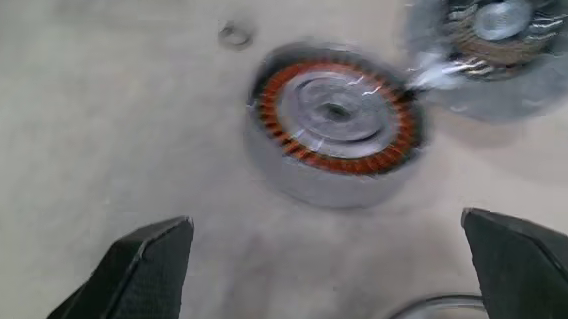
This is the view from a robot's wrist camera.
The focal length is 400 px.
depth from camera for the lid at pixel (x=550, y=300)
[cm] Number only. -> 6.8
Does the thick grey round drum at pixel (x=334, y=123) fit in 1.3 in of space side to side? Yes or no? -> no
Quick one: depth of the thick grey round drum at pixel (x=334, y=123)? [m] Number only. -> 0.181
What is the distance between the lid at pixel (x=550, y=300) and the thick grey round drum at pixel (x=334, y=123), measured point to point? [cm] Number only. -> 12.6
